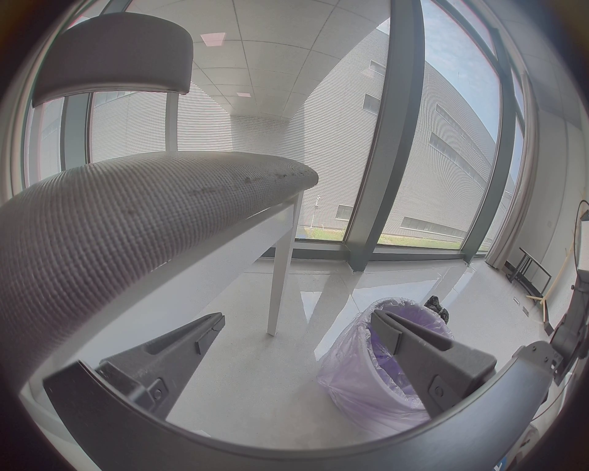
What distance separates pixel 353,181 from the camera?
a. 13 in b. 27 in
b. 27 in
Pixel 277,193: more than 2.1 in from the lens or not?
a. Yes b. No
a. Yes
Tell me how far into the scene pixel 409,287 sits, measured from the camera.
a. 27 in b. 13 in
a. 27 in
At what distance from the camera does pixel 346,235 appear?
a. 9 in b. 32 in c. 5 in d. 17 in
b. 32 in
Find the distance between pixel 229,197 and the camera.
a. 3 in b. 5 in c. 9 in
a. 3 in
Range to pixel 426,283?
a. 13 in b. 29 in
b. 29 in
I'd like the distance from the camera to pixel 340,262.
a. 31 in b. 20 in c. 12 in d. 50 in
a. 31 in
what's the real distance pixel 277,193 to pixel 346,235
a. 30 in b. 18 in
a. 30 in
